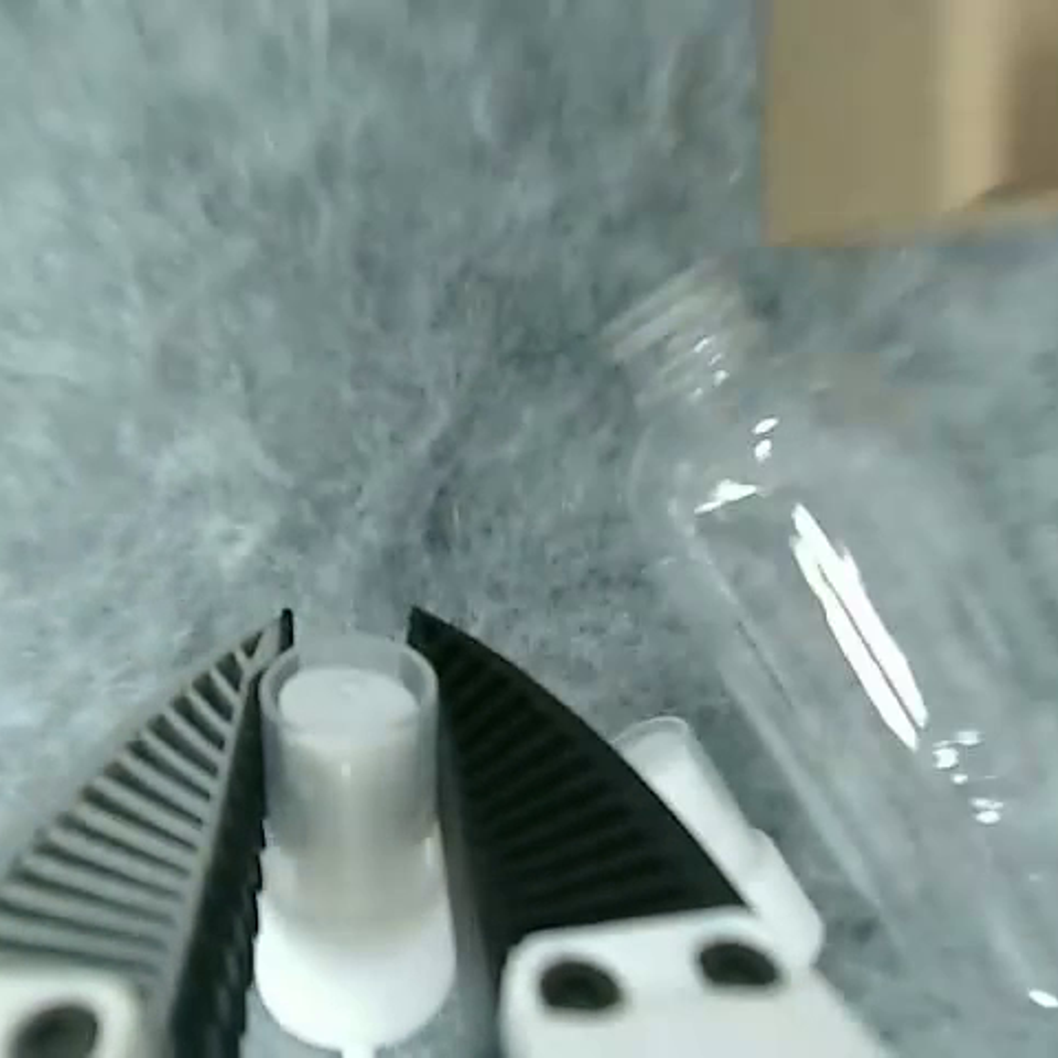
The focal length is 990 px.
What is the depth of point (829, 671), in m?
0.165
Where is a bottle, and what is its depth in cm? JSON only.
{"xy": [869, 622], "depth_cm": 16.4}
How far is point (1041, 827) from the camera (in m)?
0.170
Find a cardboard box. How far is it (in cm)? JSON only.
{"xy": [918, 115], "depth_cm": 10.2}
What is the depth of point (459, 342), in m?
0.158
